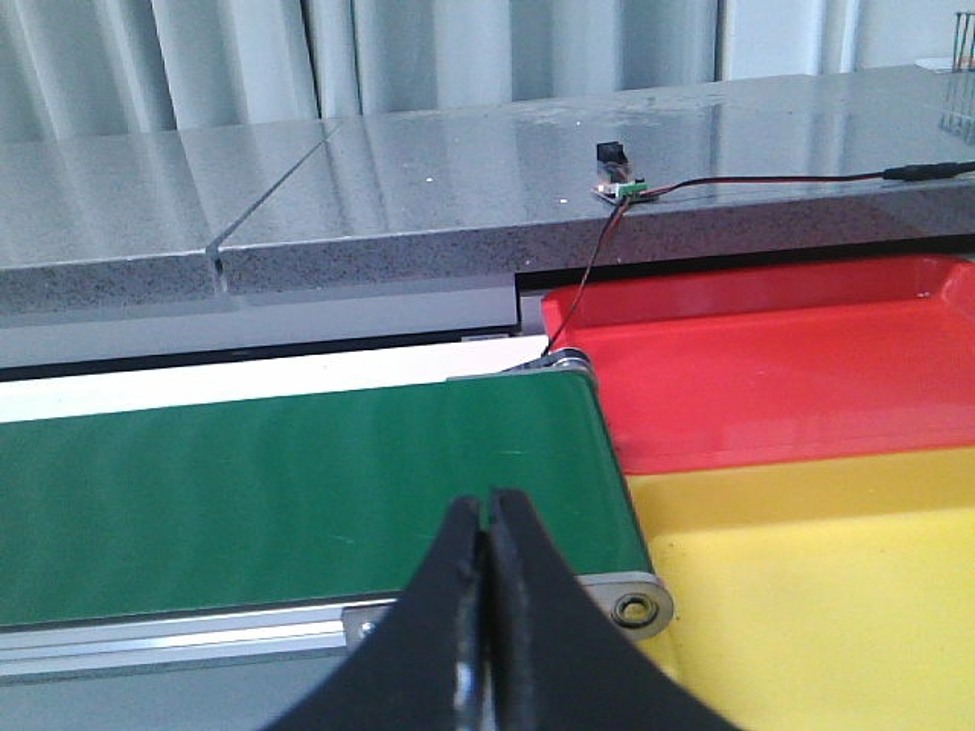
### Do we move right or left to line up with the yellow tray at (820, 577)?
right

### How big a vertical shift, in the gripper's own frame, aims the gripper at the yellow tray? Measure in meters.
0.146 down

### Does the green conveyor belt appear on the left or right relative to the tool tip?
left

### Would a 0.1 m advance of the TCP along its approach vector fall short of the yellow tray? Answer yes or no.
Yes.

